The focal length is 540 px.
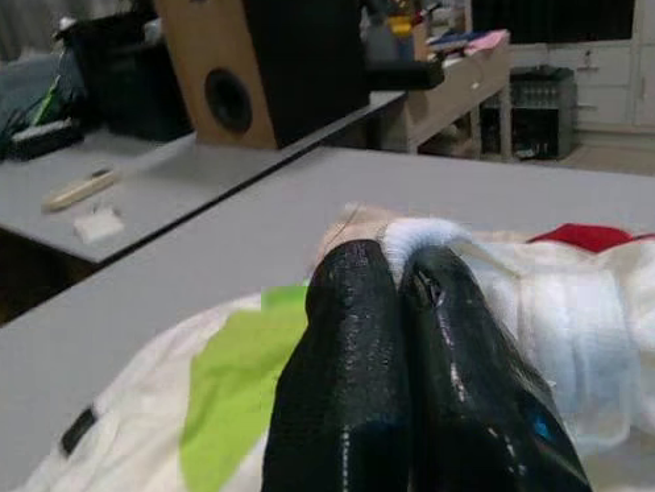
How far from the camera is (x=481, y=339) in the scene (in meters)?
0.07

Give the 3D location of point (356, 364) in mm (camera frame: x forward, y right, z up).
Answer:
(64, 3, -14)

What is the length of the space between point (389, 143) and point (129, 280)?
2.325 ft

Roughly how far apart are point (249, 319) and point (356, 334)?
0.860 feet

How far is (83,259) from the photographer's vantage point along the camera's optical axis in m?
0.65

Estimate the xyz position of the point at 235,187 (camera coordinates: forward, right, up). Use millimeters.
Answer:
(769, -131, 83)

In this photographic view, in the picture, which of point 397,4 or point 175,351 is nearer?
point 175,351

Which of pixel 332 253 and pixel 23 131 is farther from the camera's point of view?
pixel 23 131

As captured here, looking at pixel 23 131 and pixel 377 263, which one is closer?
pixel 377 263

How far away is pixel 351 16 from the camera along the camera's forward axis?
935 mm

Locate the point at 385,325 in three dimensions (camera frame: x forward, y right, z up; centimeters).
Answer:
(7.0, 0.8, -1.0)

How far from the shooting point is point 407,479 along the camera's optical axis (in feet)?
0.21

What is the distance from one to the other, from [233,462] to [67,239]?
56.8 centimetres

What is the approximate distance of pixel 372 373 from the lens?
6.3cm

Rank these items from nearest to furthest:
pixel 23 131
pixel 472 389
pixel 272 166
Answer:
pixel 472 389
pixel 272 166
pixel 23 131

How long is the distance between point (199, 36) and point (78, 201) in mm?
322

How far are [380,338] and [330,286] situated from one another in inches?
0.57

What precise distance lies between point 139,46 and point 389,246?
100.0cm

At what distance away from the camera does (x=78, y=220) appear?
73.5cm

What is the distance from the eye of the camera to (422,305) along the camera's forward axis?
7.5 centimetres

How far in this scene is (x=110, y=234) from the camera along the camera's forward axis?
69.4 centimetres

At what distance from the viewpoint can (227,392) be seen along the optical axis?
271 millimetres

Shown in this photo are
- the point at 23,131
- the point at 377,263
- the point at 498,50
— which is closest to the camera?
the point at 377,263
